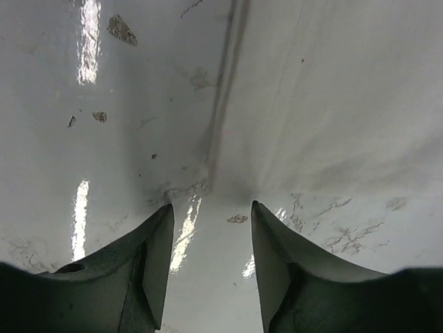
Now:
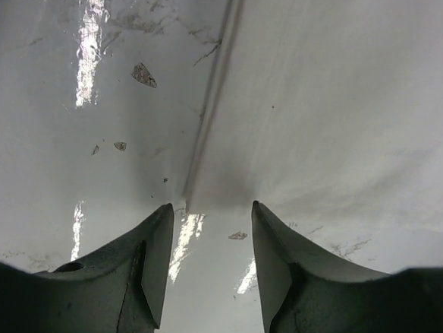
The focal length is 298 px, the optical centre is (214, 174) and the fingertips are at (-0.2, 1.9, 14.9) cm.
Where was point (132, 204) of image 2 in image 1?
[118, 184]
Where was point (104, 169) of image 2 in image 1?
[83, 144]
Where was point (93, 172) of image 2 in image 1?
[72, 147]
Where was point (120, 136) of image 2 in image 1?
[98, 105]
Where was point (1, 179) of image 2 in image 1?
out of view
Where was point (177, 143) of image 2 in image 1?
[166, 113]
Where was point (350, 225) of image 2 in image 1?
[361, 207]
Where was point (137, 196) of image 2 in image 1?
[123, 175]
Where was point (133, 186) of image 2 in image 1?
[118, 164]
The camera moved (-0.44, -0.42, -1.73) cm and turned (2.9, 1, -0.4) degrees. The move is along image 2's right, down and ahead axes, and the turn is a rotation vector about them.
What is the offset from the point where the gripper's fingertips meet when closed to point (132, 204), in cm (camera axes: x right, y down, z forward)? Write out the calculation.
Same point in image 1: (118, 184)
Lens distortion: small
With the camera's turn undone = (118, 184) rotated by (-2.9, -1, 0.4) degrees = (112, 199)
Shift in x = 112 - 132 = -20 px
Pixels from centre = 112 - 214 = -102 px
Depth = (focal length × move right - pixels from centre × move ahead) / shift = (298 × (-0.44) - (-102) × (-1.73)) / (-20) = (-131.12 - 176.46) / (-20) = -307.58 / (-20) = 15.4 cm
Right of the camera = (x - centre x) × depth / focal length = (132 - 214) × 15.4 / 298 = -4.2 cm
Down from the camera = (y - centre y) × depth / focal length = (204 - 174) × 15.4 / 298 = 1.6 cm
Offset = (right, down, depth) - fingertips = (-4.2, 1.6, 15.4) - (-0.2, 1.9, 14.9) = (-4.0, -0.3, 0.5) cm
Between the fingers? maybe
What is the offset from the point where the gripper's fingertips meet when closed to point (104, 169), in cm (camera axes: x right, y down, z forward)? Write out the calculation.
Same point in image 1: (83, 144)
Lens distortion: small
With the camera's turn undone = (83, 144) rotated by (-2.9, -1, 0.4) degrees = (77, 158)
Shift in x = 77 - 104 = -27 px
Pixels from centre = 77 - 214 = -137 px
Depth = (focal length × move right - pixels from centre × move ahead) / shift = (298 × (-0.44) - (-137) × (-1.73)) / (-27) = (-131.12 - 237.01) / (-27) = -368.13 / (-27) = 13.6 cm
Right of the camera = (x - centre x) × depth / focal length = (104 - 214) × 13.6 / 298 = -5.0 cm
Down from the camera = (y - centre y) × depth / focal length = (169 - 174) × 13.6 / 298 = -0.2 cm
Offset = (right, down, depth) - fingertips = (-5.0, -0.2, 13.6) - (-0.2, 1.9, 14.9) = (-4.8, -2.1, -1.3) cm
Between the fingers? no
